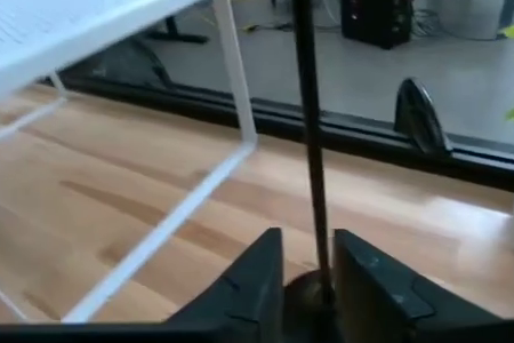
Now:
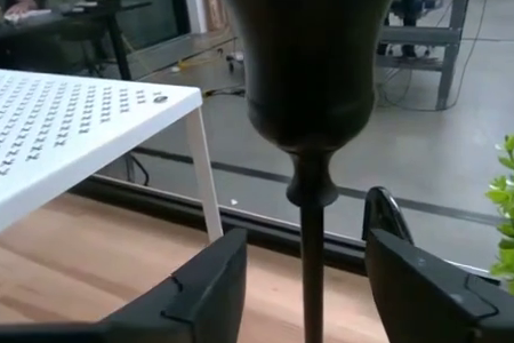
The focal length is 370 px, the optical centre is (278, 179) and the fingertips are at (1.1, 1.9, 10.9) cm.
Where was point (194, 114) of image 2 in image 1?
out of view
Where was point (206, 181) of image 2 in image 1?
[235, 71]
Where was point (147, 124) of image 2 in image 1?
out of view
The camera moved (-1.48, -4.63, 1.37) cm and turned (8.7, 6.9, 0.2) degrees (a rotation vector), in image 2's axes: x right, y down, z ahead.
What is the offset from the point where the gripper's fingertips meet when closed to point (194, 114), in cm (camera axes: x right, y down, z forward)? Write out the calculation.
Match in image 1: out of view, so can't triangulate
Depth by eye ~ 27.4 cm
Right of the camera = (x - centre x) * depth / focal length = (194 - 278) * 27.4 / 370 = -6.2 cm
Down from the camera = (y - centre y) * depth / focal length = (114 - 179) * 27.4 / 370 = -4.8 cm
Offset = (right, down, depth) - fingertips = (-6.2, -4.8, 27.4) - (1.1, 1.9, 10.9) = (-7.3, -6.7, 16.5) cm
Is that point where the fingertips would close? no
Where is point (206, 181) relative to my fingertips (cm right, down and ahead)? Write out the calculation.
Match in image 1: (235, 71)
Lens distortion: small
Corrected for the turn = (235, 71) rotated by (-8.7, -6.9, -0.2) degrees = (191, 128)
Parallax in y = 128 - 181 = -53 px
Pixels from centre = 128 - 179 = -51 px
Depth = (focal length * move down - pixels from centre * move ahead) / parallax = (370 * (-4.63) - (-51) * 1.37) / (-53) = (-1713.1 - (-69.87)) / (-53) = -1643.23 / (-53) = 31.0 cm
Right of the camera = (x - centre x) * depth / focal length = (206 - 278) * 31.0 / 370 = -6.0 cm
Down from the camera = (y - centre y) * depth / focal length = (181 - 179) * 31.0 / 370 = 0.2 cm
Offset = (right, down, depth) - fingertips = (-6.0, 0.2, 31.0) - (1.1, 1.9, 10.9) = (-7.1, -1.7, 20.1) cm
Is that point where the fingertips would close? no
